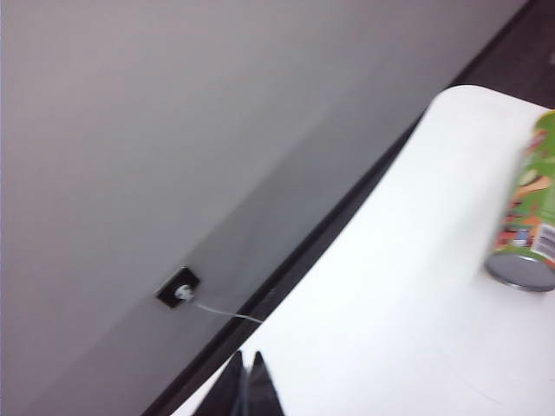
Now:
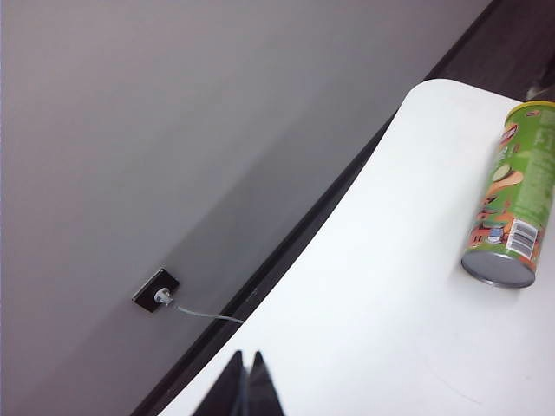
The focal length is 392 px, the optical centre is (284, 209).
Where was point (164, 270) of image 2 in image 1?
[186, 268]
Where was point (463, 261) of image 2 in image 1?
[487, 264]
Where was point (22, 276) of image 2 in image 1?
[54, 266]
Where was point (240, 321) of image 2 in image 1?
[257, 321]
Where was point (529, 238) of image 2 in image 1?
[554, 242]
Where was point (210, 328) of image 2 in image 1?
[227, 327]
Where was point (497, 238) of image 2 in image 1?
[522, 241]
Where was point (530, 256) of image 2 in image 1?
[554, 260]
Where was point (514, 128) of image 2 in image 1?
[542, 134]
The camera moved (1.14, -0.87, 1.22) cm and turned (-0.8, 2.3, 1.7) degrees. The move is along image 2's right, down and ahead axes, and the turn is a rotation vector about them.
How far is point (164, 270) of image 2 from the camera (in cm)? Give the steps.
In image 1: (186, 268)
Lens distortion: small
Corrected for the turn = (186, 268) rotated by (0.8, -2.3, -1.7) degrees = (171, 266)
Shift in x = 171 − 164 = 7 px, too small to triangulate
Depth ≈ 84.7 cm
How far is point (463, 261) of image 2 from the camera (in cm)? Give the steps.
In image 1: (487, 264)
Lens distortion: small
Corrected for the turn = (487, 264) rotated by (0.8, -2.3, -1.7) degrees = (469, 252)
Shift in y = 252 − 261 = -9 px, too small to triangulate
Depth ≈ 41.5 cm
